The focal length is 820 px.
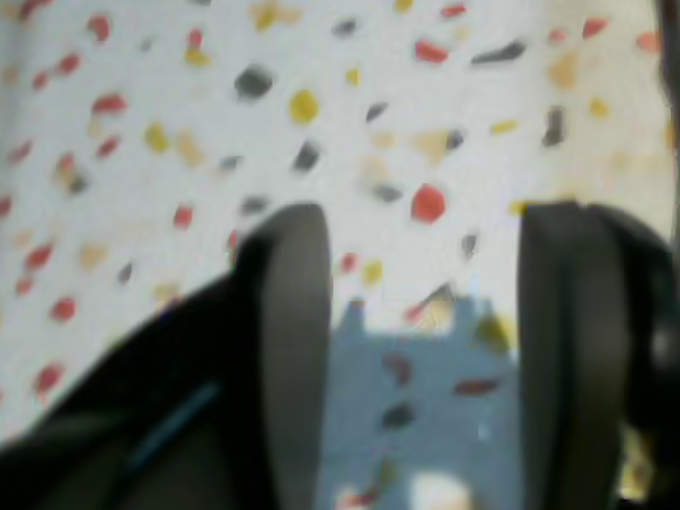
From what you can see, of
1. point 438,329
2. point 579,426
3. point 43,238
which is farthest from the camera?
point 43,238

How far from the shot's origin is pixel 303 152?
296mm

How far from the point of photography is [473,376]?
0.817 feet

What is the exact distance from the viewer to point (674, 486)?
0.276 feet

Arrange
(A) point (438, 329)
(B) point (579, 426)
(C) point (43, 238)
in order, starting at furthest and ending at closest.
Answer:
(C) point (43, 238) > (A) point (438, 329) > (B) point (579, 426)

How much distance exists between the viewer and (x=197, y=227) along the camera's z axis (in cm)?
29.8

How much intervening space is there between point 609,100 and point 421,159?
0.07 meters

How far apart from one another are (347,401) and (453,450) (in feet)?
0.12

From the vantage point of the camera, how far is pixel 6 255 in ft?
1.05

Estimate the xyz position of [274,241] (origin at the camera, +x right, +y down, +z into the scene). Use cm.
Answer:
(-0.7, -0.1, 10.0)

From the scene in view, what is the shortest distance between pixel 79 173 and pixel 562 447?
0.27 metres

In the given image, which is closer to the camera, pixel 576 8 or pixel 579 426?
pixel 579 426

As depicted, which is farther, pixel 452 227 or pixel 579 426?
pixel 452 227

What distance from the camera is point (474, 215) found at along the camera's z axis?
0.876ft

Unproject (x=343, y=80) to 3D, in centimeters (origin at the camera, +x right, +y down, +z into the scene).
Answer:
(0.3, -6.1, 30.0)

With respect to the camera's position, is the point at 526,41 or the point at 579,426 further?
the point at 526,41

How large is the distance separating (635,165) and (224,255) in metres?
0.14

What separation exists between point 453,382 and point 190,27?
17.4 cm

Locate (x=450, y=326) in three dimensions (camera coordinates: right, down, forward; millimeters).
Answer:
(36, 23, 257)

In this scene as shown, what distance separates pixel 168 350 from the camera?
0.09 m

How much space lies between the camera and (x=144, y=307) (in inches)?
11.57

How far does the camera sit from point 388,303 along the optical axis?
0.873 ft

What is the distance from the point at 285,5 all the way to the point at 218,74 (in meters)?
0.04
